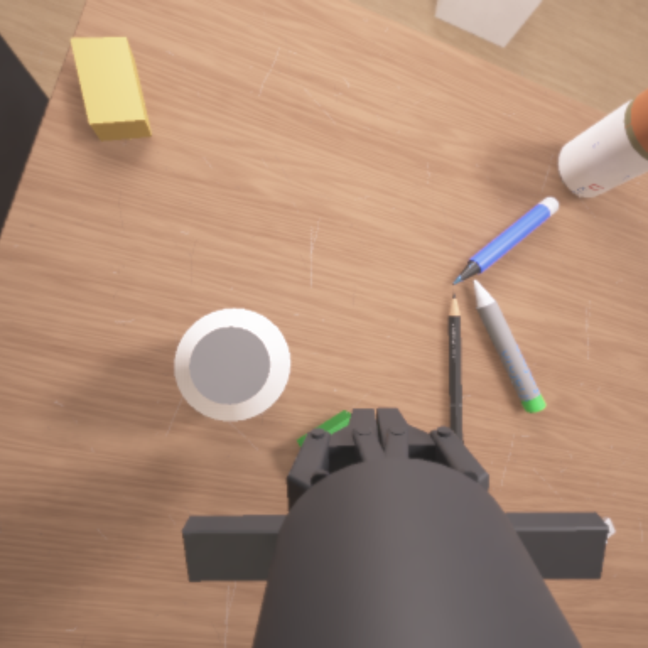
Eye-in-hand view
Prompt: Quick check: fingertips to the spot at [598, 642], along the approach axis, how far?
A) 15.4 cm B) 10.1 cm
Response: B

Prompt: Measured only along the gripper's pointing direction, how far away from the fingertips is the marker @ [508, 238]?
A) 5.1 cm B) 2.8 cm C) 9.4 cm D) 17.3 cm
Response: D

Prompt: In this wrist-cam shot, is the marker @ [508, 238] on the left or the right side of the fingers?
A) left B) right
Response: B

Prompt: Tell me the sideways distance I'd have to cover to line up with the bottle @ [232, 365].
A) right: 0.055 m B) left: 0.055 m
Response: B

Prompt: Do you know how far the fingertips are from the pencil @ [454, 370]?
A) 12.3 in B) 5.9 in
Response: B

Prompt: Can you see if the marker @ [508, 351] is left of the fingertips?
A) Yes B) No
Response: B

